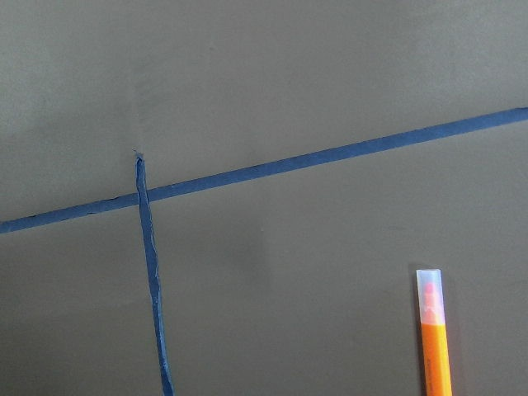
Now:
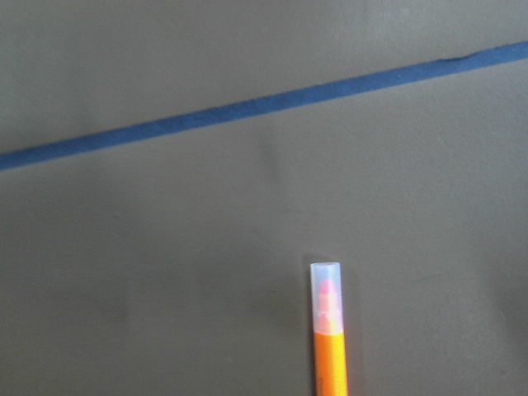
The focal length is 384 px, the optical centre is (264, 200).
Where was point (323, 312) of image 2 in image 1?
[429, 307]
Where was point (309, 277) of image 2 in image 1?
[415, 280]
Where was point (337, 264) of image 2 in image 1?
[438, 270]
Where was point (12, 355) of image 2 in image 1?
[182, 336]
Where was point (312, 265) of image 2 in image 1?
[417, 270]
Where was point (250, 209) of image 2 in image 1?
[365, 226]
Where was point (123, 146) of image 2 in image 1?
[264, 178]
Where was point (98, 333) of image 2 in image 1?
[247, 321]
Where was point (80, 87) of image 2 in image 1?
[231, 134]
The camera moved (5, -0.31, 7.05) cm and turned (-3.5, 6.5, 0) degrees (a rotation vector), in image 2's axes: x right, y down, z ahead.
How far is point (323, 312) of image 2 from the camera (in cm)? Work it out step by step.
Same point in image 1: (429, 307)
Lens distortion: small
With the camera's turn undone = (429, 307) rotated by (3.5, -6.5, 0) degrees = (378, 278)
Disparity in x = 378 − 323 = 55 px
Pixels from centre = 378 − 264 = 114 px
Depth = (focal length × move right − pixels from centre × move ahead) ÷ disparity = (384 × 5 − 114 × 7.05) ÷ 55 = (1920 − 803.7) ÷ 55 = 1116.3 ÷ 55 = 20.3 cm
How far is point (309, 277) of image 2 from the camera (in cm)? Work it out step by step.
Same point in image 1: (415, 280)
Lens distortion: small
With the camera's turn undone = (415, 280) rotated by (3.5, -6.5, 0) degrees = (365, 253)
Disparity in x = 365 − 309 = 56 px
Pixels from centre = 365 − 264 = 101 px
Depth = (focal length × move right − pixels from centre × move ahead) ÷ disparity = (384 × 5 − 101 × 7.05) ÷ 56 = (1920 − 712.05) ÷ 56 = 1207.95 ÷ 56 = 21.6 cm
